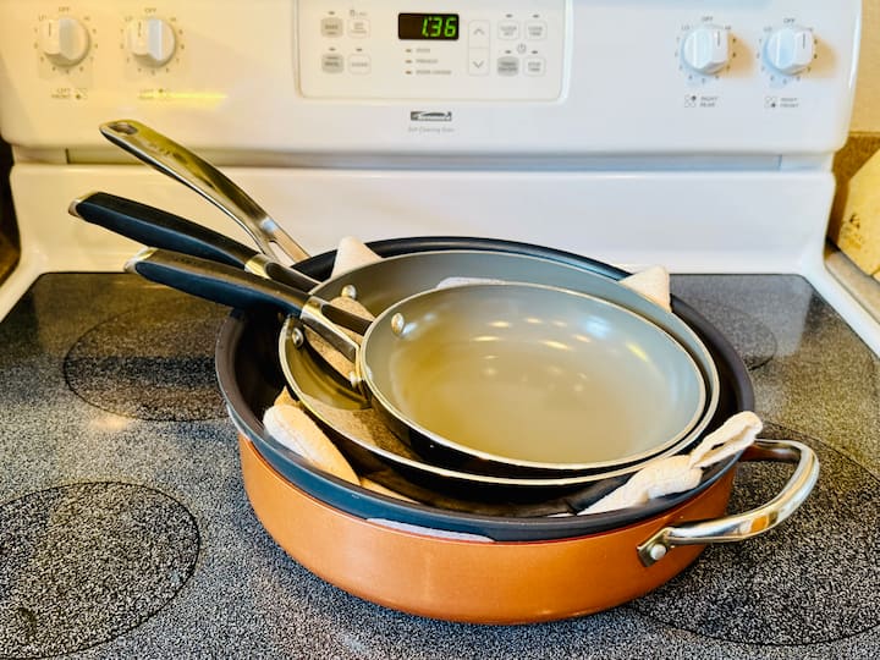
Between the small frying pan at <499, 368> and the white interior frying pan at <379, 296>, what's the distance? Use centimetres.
approx. 10.3 centimetres
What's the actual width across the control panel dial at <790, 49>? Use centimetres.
approx. 3.9 centimetres
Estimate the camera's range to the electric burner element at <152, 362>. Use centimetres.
approx. 100.5 centimetres
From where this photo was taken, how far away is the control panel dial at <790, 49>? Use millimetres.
approx. 1047 millimetres
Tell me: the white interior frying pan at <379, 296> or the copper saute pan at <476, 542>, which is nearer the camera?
the copper saute pan
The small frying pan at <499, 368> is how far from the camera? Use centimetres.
approx. 94.0 centimetres
